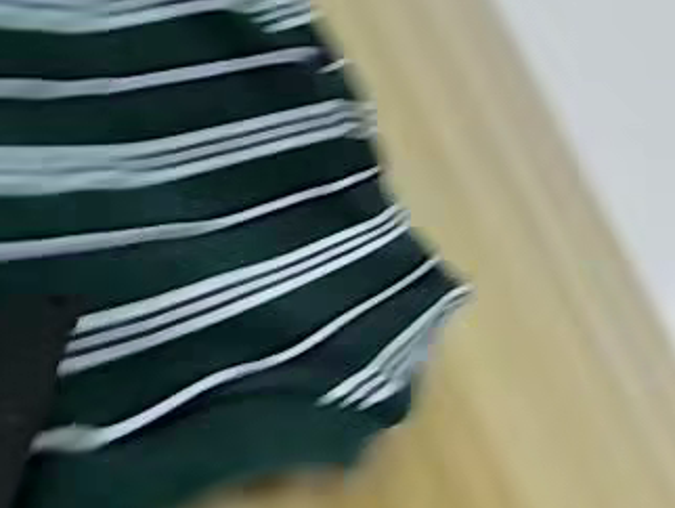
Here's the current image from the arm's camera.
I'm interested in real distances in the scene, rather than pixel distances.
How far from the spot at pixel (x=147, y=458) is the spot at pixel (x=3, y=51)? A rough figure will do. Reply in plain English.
Close to 10 cm.
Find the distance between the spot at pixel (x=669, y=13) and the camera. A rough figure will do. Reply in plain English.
I'd estimate 54 cm.
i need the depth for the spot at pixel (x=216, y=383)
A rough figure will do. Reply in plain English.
The depth is 16 cm.
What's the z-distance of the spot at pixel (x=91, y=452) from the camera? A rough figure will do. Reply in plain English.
The spot at pixel (x=91, y=452) sits about 13 cm away.
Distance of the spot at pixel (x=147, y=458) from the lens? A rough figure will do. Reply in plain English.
Its depth is about 14 cm.
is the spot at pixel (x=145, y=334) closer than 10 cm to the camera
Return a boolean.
false
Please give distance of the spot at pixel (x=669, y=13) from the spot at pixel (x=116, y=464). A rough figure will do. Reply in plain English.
My estimate is 58 cm.
